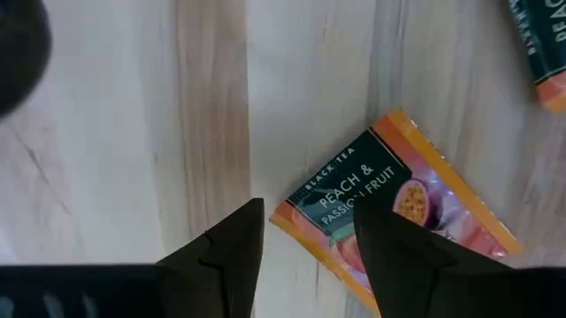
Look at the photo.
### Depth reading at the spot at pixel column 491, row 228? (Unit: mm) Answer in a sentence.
In this image, the depth of the spot at pixel column 491, row 228 is roughly 110 mm.

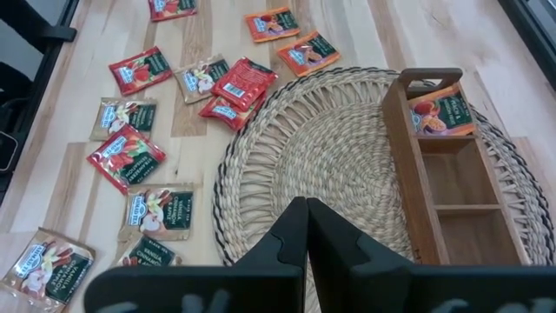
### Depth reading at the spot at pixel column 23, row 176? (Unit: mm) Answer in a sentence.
In this image, the depth of the spot at pixel column 23, row 176 is roughly 334 mm.

